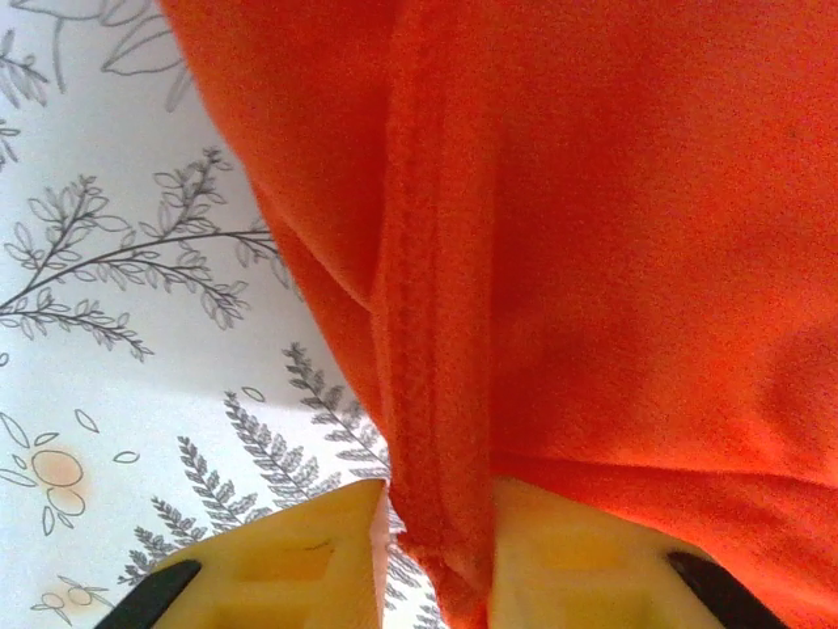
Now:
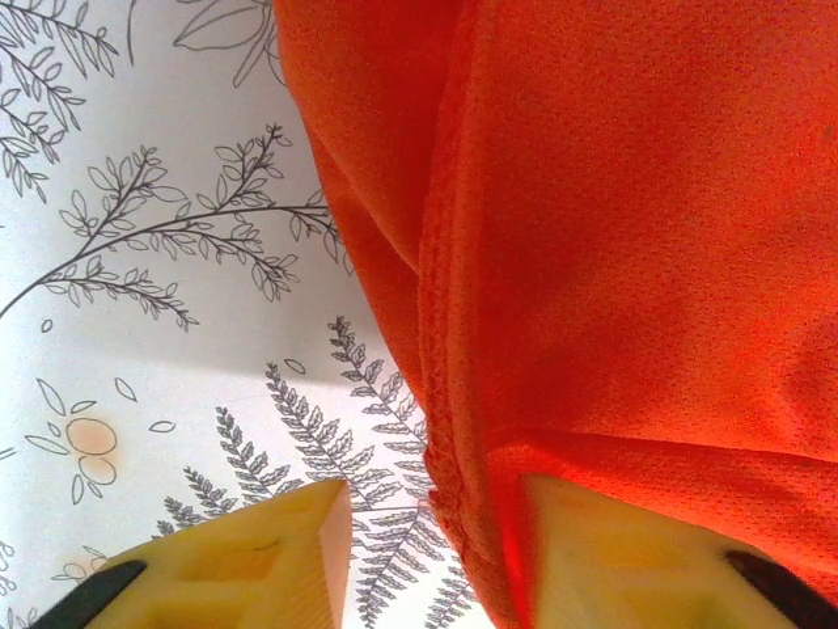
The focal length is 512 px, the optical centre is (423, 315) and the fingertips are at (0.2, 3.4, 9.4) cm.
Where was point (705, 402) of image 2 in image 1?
[677, 424]
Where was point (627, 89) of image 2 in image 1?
[575, 99]
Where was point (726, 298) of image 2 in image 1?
[689, 313]
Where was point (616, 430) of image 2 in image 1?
[582, 455]
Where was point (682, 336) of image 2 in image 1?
[647, 354]
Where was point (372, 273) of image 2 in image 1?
[321, 300]
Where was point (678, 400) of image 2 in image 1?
[649, 426]
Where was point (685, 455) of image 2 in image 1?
[659, 480]
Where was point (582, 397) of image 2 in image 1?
[545, 422]
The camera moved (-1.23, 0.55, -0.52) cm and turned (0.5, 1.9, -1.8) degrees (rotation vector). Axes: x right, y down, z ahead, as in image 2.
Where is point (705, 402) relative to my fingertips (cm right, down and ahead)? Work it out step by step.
In image 1: (677, 424)
Lens distortion: small
Without the rotation = (677, 424) rotated by (-0.5, -1.9, 1.8) degrees = (653, 435)
Shift in x = 653 − 705 = -52 px
Pixels from centre = 653 − 423 = 230 px
Depth = (focal length × move right − pixels from centre × move ahead) ÷ shift = (512 × (-1.23) − 230 × (-0.52)) ÷ (-52) = (-629.76 − (-119.6)) ÷ (-52) = -510.16 ÷ (-52) = 9.8 cm
Right of the camera = (x − centre x) × depth ÷ focal length = (705 − 423) × 9.8 ÷ 512 = 5.4 cm
Down from the camera = (y − centre y) × depth ÷ focal length = (402 − 315) × 9.8 ÷ 512 = 1.7 cm
Offset = (right, down, depth) − fingertips = (5.4, 1.7, 9.8) − (0.2, 3.4, 9.4) = (5.2, -1.7, 0.4) cm
Between the fingers? no
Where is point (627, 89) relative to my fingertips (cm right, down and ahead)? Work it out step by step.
In image 1: (575, 99)
Lens distortion: small
Without the rotation = (575, 99) rotated by (-0.5, -1.9, 1.8) degrees = (563, 111)
Shift in x = 563 − 627 = -64 px
Pixels from centre = 563 − 423 = 140 px
Depth = (focal length × move right − pixels from centre × move ahead) ÷ shift = (512 × (-1.23) − 140 × (-0.52)) ÷ (-64) = (-629.76 − (-72.8)) ÷ (-64) = -556.96 ÷ (-64) = 8.7 cm
Right of the camera = (x − centre x) × depth ÷ focal length = (627 − 423) × 8.7 ÷ 512 = 3.5 cm
Down from the camera = (y − centre y) × depth ÷ focal length = (89 − 315) × 8.7 ÷ 512 = -3.8 cm
Offset = (right, down, depth) − fingertips = (3.5, -3.8, 8.7) − (0.2, 3.4, 9.4) = (3.3, -7.2, -0.7) cm
Between the fingers? no
